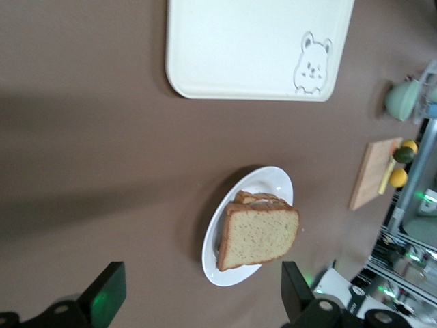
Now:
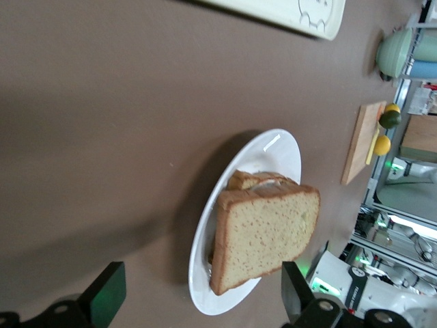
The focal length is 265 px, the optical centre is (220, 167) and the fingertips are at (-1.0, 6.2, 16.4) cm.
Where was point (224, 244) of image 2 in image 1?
[227, 237]
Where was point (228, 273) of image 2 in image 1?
[228, 257]
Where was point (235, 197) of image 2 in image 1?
[235, 207]
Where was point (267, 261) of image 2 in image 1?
[256, 254]
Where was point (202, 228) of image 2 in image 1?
[212, 226]
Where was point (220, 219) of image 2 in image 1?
[225, 221]
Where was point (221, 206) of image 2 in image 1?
[226, 212]
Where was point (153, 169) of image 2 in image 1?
[188, 186]
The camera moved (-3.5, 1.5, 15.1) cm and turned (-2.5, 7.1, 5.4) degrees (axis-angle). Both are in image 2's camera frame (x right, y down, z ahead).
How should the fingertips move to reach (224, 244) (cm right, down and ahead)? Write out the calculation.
In image 1: (227, 237)
Lens distortion: small
Corrected for the turn = (227, 237) rotated by (2.5, -7.1, -5.4) degrees = (200, 226)
Parallax in x = 200 − 224 = -24 px
Pixels from centre = 200 − 220 = -20 px
Depth = (focal length × move right − pixels from centre × move ahead) ÷ parallax = (265 × (-3.5) − (-20) × 15.1) ÷ (-24) = (-927.5 − (-302)) ÷ (-24) = -625.5 ÷ (-24) = 26.1 cm
Right of the camera = (x − centre x) × depth ÷ focal length = (224 − 220) × 26.1 ÷ 265 = 0.4 cm
Down from the camera = (y − centre y) × depth ÷ focal length = (244 − 167) × 26.1 ÷ 265 = 7.6 cm
Offset = (right, down, depth) − fingertips = (0.4, 7.6, 26.1) − (-1.0, 6.2, 16.4) = (1.4, 1.4, 9.7) cm
Between the fingers? no
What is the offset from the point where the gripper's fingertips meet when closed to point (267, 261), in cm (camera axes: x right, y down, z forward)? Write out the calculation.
In image 1: (256, 254)
Lens distortion: small
Corrected for the turn = (256, 254) rotated by (2.5, -7.1, -5.4) degrees = (230, 238)
Parallax in x = 230 − 267 = -37 px
Pixels from centre = 230 − 220 = 10 px
Depth = (focal length × move right − pixels from centre × move ahead) ÷ parallax = (265 × (-3.5) − 10 × 15.1) ÷ (-37) = (-927.5 − 151) ÷ (-37) = -1078.5 ÷ (-37) = 29.1 cm
Right of the camera = (x − centre x) × depth ÷ focal length = (267 − 220) × 29.1 ÷ 265 = 5.2 cm
Down from the camera = (y − centre y) × depth ÷ focal length = (261 − 167) × 29.1 ÷ 265 = 10.3 cm
Offset = (right, down, depth) − fingertips = (5.2, 10.3, 29.1) − (-1.0, 6.2, 16.4) = (6.2, 4.1, 12.7) cm
Between the fingers? no
